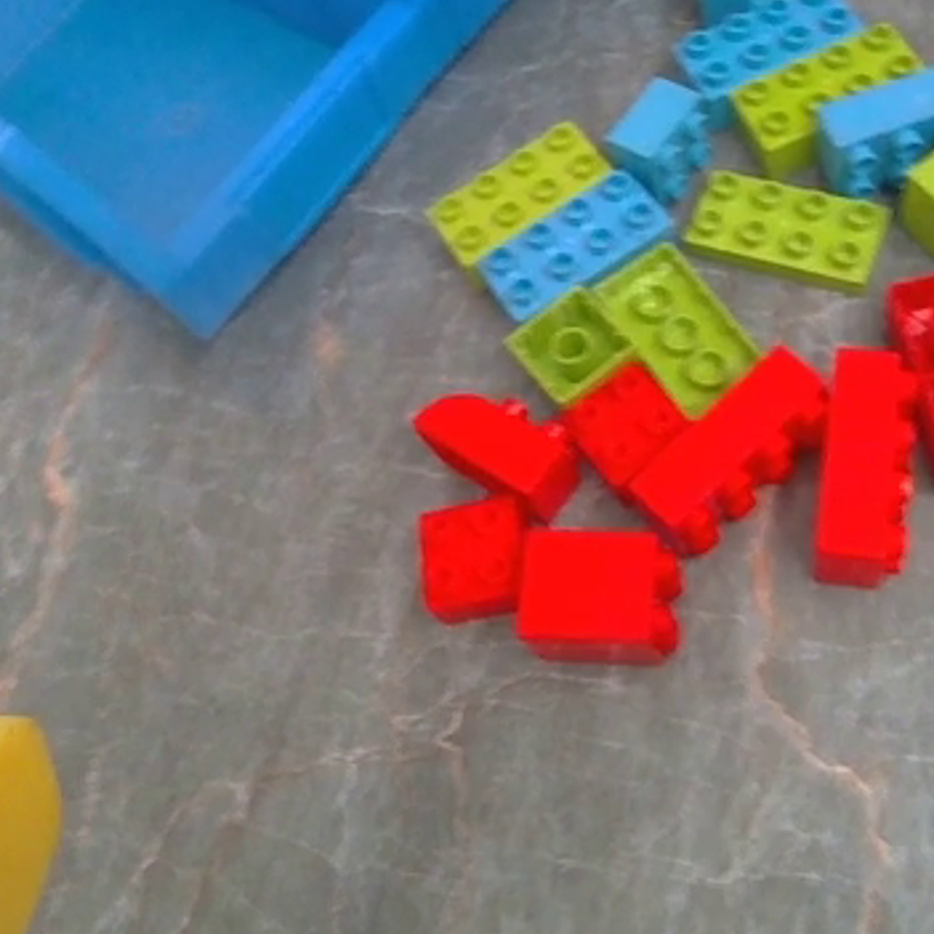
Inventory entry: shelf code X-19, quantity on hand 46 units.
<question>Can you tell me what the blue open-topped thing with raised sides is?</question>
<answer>It looks like a blue bin or tray.</answer>
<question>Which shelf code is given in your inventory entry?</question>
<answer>The shelf code is X-19.</answer>
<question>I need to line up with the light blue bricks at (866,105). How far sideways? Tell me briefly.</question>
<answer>It comes to 3.8 inches to the right.</answer>
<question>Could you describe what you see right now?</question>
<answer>I see red, yellow-green and light blue toy bricks scattered on a grey veined surface, with part of a blue bin at the upper left and a yellow object at the left edge.</answer>
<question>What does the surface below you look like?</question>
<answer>It is a grey, stone-like surface with pale and orange-brown veins.</answer>
